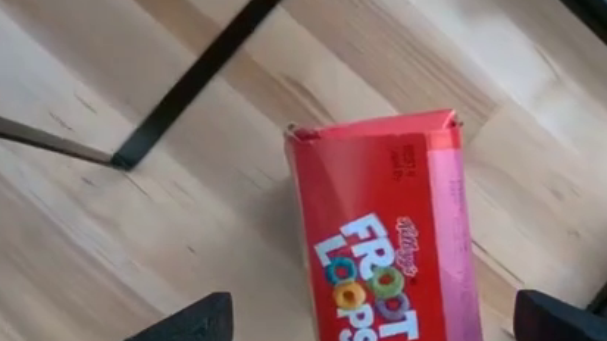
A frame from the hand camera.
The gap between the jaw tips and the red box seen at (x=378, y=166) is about 3.3 cm.
